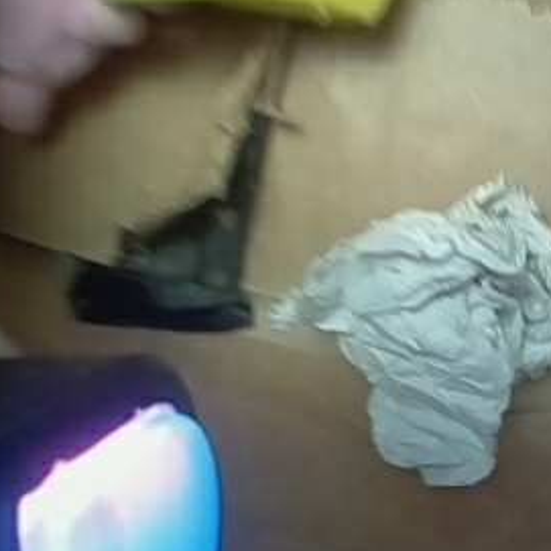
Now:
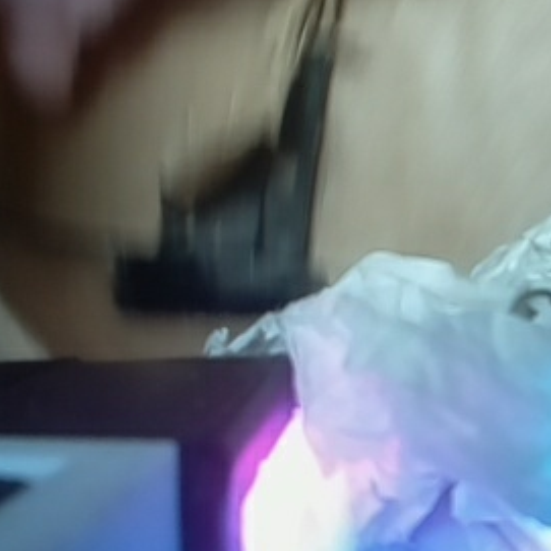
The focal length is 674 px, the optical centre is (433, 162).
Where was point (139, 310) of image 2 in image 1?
[92, 321]
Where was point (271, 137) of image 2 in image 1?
[219, 197]
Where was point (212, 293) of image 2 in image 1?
[155, 313]
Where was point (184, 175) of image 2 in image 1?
[141, 226]
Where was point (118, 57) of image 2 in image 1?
[86, 104]
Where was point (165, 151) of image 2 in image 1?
[123, 189]
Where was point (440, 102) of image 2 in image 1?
[358, 173]
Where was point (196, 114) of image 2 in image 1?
[152, 161]
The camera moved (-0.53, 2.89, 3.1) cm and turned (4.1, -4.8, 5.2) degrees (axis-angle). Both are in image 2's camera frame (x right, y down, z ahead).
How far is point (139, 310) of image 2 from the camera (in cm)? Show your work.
In image 1: (92, 321)
Lens distortion: too large to triangulate
Estimated depth ≈ 14.6 cm
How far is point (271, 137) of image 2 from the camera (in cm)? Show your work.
In image 1: (219, 197)
Lens distortion: small
Without the rotation = (219, 197) rotated by (-4.1, 4.8, -5.2) degrees = (284, 261)
Parallax in y = 261 - 137 = 124 px
Pixels from centre = 261 - 162 = 99 px
Depth = (focal length × move down - pixels from centre × move ahead) / parallax = (674 × 2.89 - 99 × 3.1) / 124 = (1947.86 - 306.9) / 124 = 1640.96 / 124 = 13.2 cm
